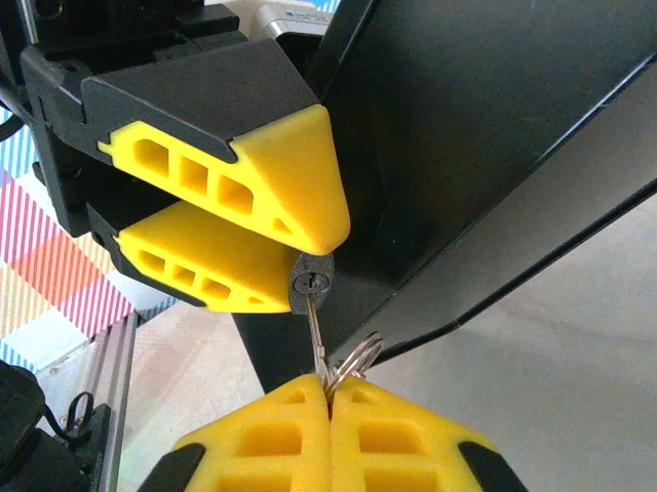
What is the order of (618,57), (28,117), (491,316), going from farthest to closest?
(491,316)
(28,117)
(618,57)

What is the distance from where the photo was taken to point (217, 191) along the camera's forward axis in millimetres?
102

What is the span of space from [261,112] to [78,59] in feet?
0.17

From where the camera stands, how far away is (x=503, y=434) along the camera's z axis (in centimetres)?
24.0

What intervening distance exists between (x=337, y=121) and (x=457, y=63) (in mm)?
45

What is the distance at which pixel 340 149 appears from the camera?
13.2 centimetres

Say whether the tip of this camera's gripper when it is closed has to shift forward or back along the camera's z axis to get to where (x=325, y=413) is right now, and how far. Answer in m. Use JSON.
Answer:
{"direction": "back", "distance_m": 0.020}

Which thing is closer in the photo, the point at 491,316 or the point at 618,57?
the point at 618,57

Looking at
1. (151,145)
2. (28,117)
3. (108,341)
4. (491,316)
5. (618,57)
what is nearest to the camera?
(618,57)

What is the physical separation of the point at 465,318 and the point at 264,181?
10.37 inches

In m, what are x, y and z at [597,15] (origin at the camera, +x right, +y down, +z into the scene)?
(0.051, -0.043, 0.074)

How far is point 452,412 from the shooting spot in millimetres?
267

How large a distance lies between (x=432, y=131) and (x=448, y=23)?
2.5 centimetres

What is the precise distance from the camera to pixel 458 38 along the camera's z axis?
0.09 metres

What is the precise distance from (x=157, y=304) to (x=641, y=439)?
0.63 m

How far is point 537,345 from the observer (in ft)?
0.91

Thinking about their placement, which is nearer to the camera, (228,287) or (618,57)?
(618,57)

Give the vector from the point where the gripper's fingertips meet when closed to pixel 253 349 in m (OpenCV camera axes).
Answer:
(-0.037, 0.016, 0.111)

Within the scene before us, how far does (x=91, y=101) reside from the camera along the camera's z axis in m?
0.10

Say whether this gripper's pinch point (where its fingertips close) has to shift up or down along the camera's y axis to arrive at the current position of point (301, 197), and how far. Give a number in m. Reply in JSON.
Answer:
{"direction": "up", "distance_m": 0.048}

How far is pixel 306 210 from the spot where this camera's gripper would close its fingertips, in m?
0.05

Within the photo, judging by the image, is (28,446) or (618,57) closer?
(618,57)

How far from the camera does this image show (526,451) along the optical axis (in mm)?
228

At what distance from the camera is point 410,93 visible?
0.350 ft

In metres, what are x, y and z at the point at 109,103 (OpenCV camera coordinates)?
(-0.050, -0.034, 0.093)

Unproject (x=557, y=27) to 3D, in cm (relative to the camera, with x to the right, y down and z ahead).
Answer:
(4.6, -4.3, 7.8)

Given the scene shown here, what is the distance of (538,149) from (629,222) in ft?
1.03
